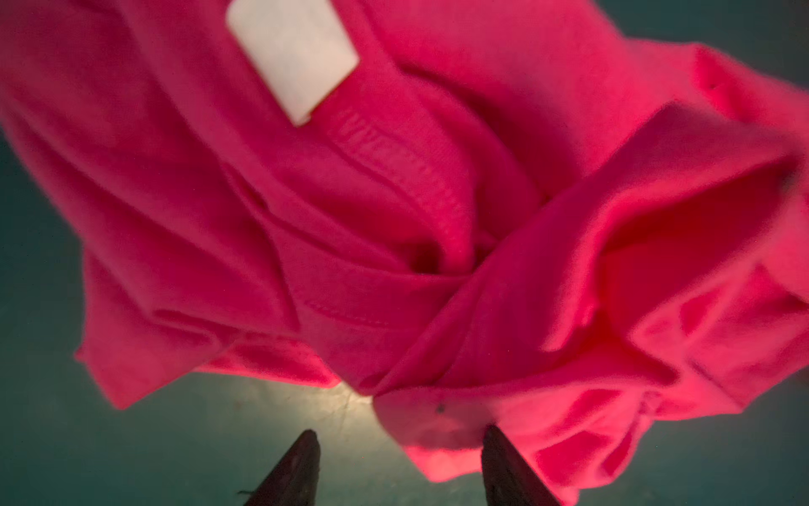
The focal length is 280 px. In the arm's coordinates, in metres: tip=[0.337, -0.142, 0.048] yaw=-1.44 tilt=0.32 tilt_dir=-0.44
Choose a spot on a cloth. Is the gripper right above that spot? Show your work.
Cloth: at (437, 421)
Where the gripper would land: (396, 438)
Offset right in the image ~ 0.011 m
Offset up in the image ~ 0.011 m
Image right, in the arm's axes = (cos(yaw), sin(yaw)) = (cos(-1.44), sin(-1.44)) = (0.130, -0.991)
Image up, in the arm's axes = (-sin(yaw), cos(yaw)) = (0.991, 0.130)
Move = offset right * image right + offset up * image up = 0.011 * (0.130, -0.991) + 0.011 * (0.991, 0.130) = (0.012, -0.009) m
Goal = tip + move = (0.337, -0.142) + (0.012, -0.009) = (0.349, -0.151) m
Distance to move = sqrt(0.012**2 + (-0.009)**2) = 0.015 m
Lined up (within 0.02 m)? 0.015 < 0.02, so yes
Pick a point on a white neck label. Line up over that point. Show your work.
White neck label: at (293, 57)
Where the gripper would land: (396, 438)
Offset right in the image ~ -0.025 m
Offset up in the image ~ 0.104 m
Image right, in the arm's axes = (cos(yaw), sin(yaw)) = (cos(-1.44), sin(-1.44)) = (0.130, -0.991)
Image up, in the arm's axes = (-sin(yaw), cos(yaw)) = (0.991, 0.130)
Move = offset right * image right + offset up * image up = -0.025 * (0.130, -0.991) + 0.104 * (0.991, 0.130) = (0.100, 0.038) m
Goal = tip + move = (0.337, -0.142) + (0.100, 0.038) = (0.437, -0.104) m
Distance to move = sqrt(0.100**2 + 0.038**2) = 0.107 m
Lined up before the move (within 0.02 m)? 0.107 >= 0.02, so no
